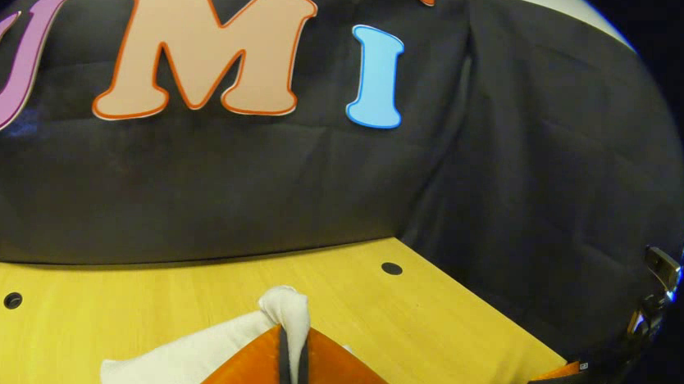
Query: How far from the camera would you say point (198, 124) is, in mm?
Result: 364 mm.
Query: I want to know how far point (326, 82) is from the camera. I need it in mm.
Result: 453 mm.
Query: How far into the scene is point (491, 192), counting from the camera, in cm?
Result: 78.9 cm.
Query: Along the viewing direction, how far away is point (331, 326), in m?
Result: 0.405 m.
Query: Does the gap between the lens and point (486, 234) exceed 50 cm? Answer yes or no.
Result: Yes.
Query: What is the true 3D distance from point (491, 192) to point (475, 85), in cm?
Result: 39.5 cm.
